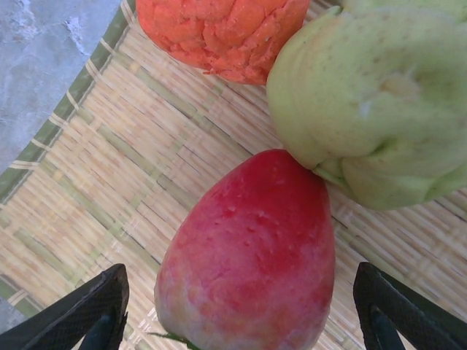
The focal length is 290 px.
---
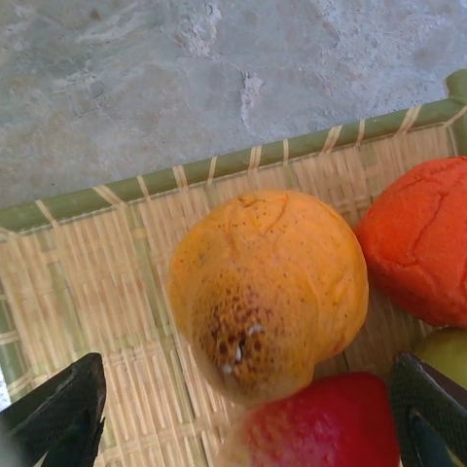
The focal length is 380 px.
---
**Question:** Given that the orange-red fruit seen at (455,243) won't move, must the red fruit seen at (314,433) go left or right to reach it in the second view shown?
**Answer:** right

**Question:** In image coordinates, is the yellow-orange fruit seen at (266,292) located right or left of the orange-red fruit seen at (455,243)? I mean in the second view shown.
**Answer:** left

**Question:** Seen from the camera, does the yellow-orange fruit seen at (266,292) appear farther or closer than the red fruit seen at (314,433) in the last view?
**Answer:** closer

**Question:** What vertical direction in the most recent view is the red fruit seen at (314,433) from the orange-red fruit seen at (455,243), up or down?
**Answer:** down

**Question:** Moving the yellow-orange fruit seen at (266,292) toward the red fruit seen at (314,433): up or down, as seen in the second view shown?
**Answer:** down

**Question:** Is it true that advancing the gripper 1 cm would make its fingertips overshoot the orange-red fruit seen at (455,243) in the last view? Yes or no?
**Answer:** no

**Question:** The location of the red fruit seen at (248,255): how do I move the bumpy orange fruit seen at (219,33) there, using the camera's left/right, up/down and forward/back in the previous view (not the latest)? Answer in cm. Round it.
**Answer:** right 1 cm, down 6 cm, back 0 cm

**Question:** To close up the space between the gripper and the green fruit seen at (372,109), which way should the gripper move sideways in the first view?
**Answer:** right

